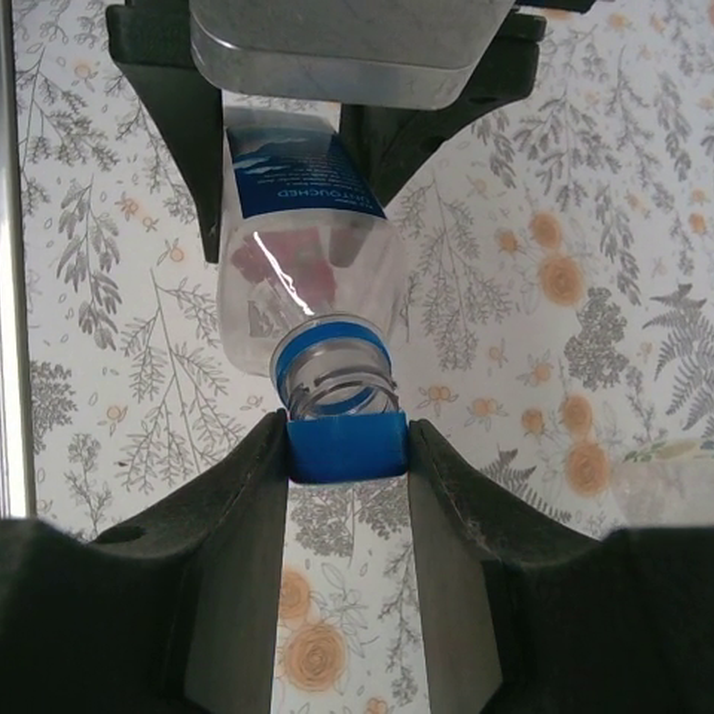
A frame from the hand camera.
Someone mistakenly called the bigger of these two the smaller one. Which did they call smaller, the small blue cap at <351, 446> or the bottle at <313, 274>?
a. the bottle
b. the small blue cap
a. the bottle
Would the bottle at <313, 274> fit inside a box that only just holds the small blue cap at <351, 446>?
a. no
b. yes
a. no
